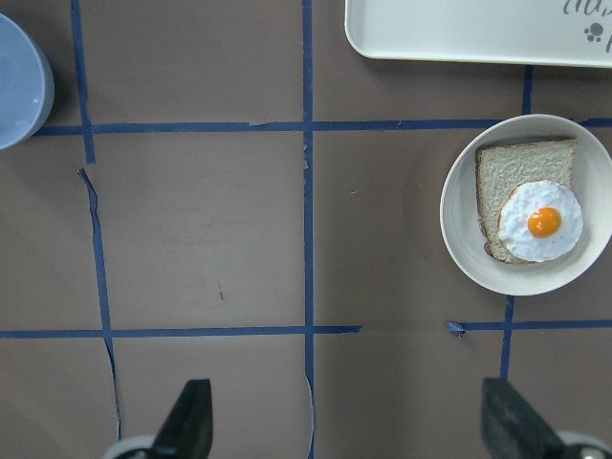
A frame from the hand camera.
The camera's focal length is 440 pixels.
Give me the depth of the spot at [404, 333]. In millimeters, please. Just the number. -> 534
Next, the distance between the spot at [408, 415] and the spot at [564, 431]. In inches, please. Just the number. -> 8.0
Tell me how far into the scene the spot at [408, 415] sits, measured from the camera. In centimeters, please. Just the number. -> 55.6
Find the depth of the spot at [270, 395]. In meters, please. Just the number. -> 0.547
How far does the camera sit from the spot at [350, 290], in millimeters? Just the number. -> 523
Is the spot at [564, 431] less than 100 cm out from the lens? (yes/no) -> yes
